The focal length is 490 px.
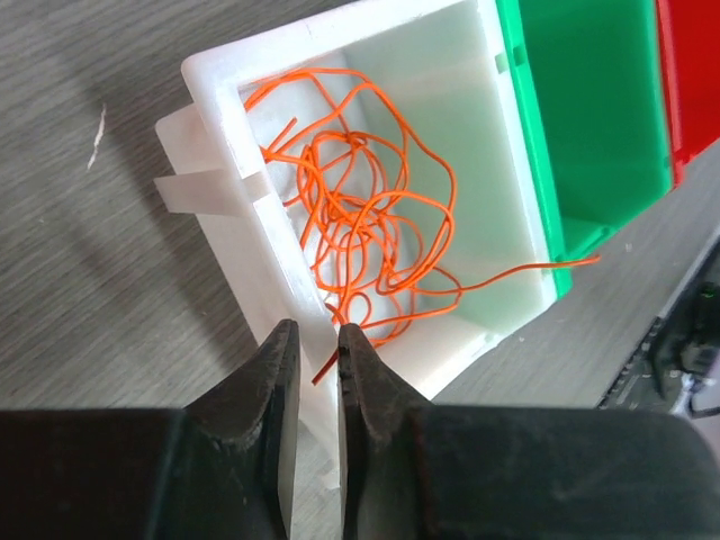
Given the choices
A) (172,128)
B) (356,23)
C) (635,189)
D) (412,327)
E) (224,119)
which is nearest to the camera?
(224,119)

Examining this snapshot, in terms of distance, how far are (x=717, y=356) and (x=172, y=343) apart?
63.0 centimetres

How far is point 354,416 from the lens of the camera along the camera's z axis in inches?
3.07

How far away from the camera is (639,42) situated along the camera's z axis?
25.7 cm

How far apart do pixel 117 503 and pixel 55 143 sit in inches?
6.76

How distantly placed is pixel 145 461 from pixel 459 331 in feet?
0.756

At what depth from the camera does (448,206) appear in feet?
0.762

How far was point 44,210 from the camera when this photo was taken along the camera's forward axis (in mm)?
162

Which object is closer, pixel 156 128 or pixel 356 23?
pixel 356 23

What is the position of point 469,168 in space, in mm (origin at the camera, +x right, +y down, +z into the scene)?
(48, -45, 220)

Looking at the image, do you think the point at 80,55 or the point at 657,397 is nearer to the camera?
the point at 80,55

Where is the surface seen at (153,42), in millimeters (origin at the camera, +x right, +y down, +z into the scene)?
(-79, -87, 179)

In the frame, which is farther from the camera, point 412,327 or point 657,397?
point 657,397

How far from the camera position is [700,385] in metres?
0.569

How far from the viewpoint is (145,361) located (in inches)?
7.50

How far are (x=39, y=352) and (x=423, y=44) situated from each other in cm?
18.9

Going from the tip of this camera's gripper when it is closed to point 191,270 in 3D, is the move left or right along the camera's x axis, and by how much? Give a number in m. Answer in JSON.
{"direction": "left", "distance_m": 0.056}

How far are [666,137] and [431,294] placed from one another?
0.504ft

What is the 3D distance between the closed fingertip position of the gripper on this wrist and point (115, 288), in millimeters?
87

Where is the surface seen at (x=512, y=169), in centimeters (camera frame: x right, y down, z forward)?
(6.2, -4.1, 20.4)

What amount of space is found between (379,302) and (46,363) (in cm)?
15.4

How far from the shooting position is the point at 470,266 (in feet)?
0.809

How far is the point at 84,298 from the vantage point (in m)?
0.174

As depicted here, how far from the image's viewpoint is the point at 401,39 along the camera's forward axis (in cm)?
20.4

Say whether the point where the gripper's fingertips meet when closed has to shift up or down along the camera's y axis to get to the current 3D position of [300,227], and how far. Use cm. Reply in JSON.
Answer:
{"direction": "up", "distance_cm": 3.8}

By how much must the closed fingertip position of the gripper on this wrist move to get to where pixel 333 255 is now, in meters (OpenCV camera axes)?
(0.001, -0.026, 0.089)

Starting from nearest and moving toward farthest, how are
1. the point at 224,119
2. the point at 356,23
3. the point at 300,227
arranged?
the point at 224,119 < the point at 356,23 < the point at 300,227
